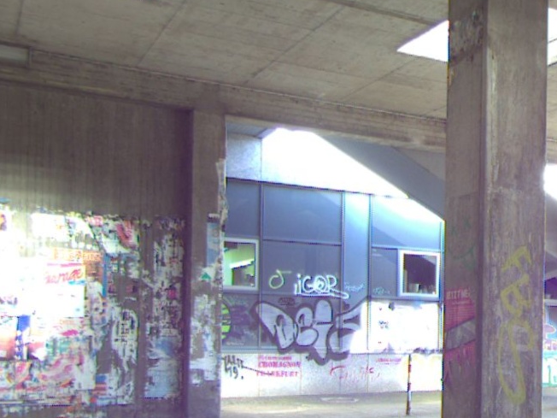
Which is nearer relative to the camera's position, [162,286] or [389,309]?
[162,286]

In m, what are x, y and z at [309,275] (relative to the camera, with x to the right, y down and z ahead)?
(0.63, 1.28, 17.24)

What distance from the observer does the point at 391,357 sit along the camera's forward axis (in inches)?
695

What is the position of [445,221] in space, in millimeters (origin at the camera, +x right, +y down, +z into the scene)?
(1082, 68, 5483)

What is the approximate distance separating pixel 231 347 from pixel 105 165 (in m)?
5.10

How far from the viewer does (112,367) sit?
12.6m

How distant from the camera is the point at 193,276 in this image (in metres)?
12.9

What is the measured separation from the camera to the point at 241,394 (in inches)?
641

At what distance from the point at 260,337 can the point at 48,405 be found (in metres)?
5.34

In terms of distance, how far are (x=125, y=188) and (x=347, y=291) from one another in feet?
19.9

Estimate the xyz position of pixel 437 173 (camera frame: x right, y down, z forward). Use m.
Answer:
(1.03, -0.24, 5.51)

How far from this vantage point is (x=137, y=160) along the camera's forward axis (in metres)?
13.0

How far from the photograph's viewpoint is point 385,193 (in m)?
18.1

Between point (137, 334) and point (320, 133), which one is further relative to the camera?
point (320, 133)

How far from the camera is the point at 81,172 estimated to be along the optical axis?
41.9ft

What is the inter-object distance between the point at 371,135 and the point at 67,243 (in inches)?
197

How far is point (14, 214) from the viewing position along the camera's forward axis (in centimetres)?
1243

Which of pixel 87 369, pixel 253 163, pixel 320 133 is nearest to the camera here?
pixel 87 369

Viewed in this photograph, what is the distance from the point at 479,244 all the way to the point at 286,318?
12.2m

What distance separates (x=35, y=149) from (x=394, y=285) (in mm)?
7963

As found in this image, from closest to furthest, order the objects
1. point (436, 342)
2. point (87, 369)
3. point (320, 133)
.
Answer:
point (436, 342), point (87, 369), point (320, 133)

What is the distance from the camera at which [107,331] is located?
41.5 feet
